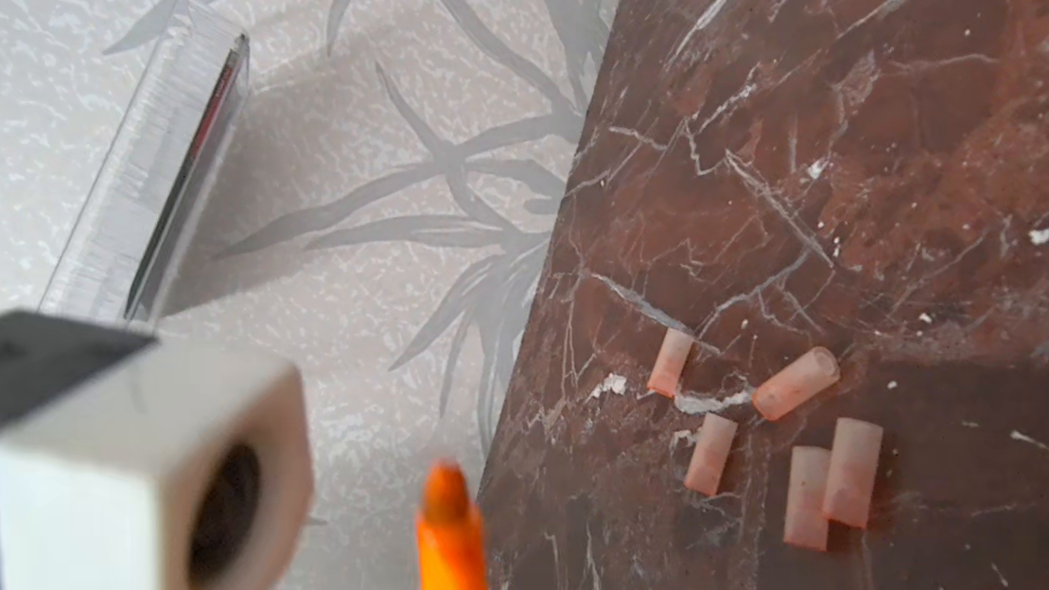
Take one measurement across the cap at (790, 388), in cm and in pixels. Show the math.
Physical span ≈ 3.8 cm
Edge pixels: (758, 411), (835, 357)
Span in the image = √((835 − 758)² + (411 − 357)²) = 94 px
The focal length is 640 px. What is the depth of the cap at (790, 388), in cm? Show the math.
Distance from the camera = focal length × physical span / span in the image = 640 × 3.8 / 94 = 25.9 cm
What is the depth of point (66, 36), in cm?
58.3
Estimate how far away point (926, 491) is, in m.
0.22
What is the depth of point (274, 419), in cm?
8.9
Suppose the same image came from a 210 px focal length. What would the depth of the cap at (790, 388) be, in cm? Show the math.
Distance from the camera = focal length × physical span / span in the image = 210 × 3.8 / 94 = 8.5 cm
